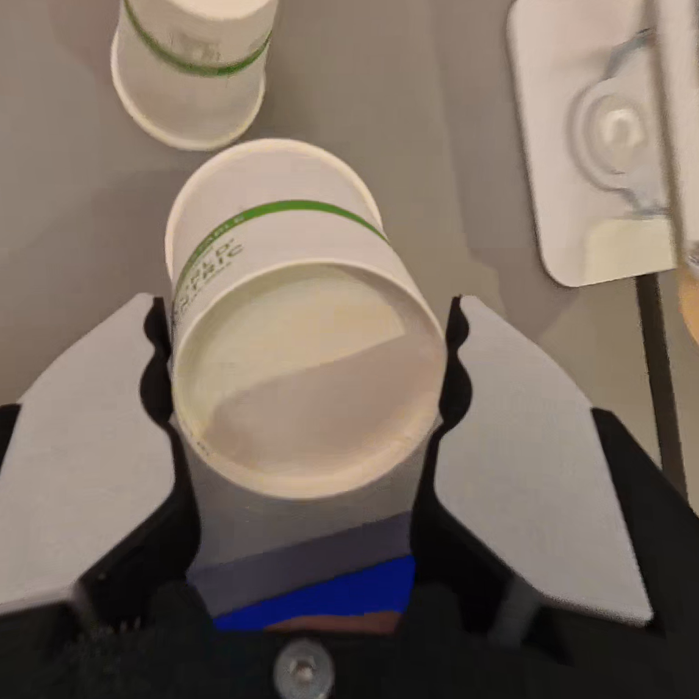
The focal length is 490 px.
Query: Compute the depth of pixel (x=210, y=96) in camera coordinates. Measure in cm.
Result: I'd estimate 24.0 cm.
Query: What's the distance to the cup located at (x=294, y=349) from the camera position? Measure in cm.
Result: It's 10.7 cm away.
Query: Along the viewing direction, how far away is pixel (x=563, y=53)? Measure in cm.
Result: Roughly 38.6 cm.
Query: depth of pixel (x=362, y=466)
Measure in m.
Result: It's 0.124 m away.
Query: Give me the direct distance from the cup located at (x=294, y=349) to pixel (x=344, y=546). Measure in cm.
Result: That's roughly 26.4 cm.
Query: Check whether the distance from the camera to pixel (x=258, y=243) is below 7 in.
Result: Yes.
